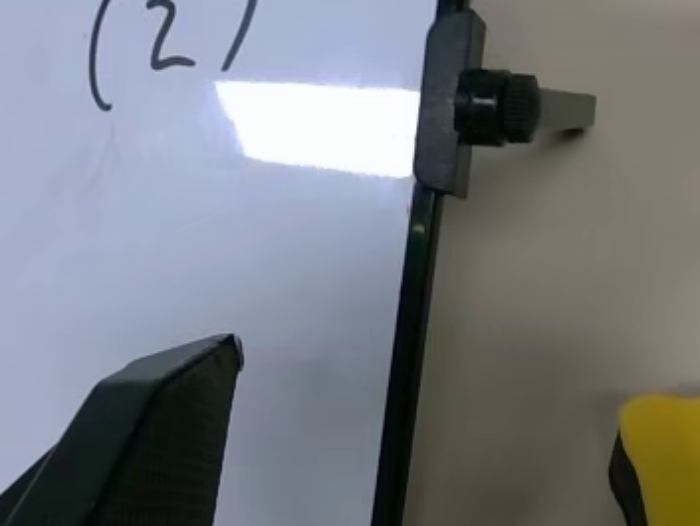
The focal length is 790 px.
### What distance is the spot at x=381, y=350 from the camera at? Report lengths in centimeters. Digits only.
15.6

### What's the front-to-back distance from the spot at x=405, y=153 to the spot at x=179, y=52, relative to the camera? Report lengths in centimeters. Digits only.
2.5

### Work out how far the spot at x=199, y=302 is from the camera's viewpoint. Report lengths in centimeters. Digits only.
17.5

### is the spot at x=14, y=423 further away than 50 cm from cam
No.

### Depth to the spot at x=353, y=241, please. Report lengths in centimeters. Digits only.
16.0

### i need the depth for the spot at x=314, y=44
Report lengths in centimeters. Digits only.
16.5

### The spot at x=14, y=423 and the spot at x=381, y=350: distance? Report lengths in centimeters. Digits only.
10.2

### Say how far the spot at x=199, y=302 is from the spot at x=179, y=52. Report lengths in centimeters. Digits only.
5.6

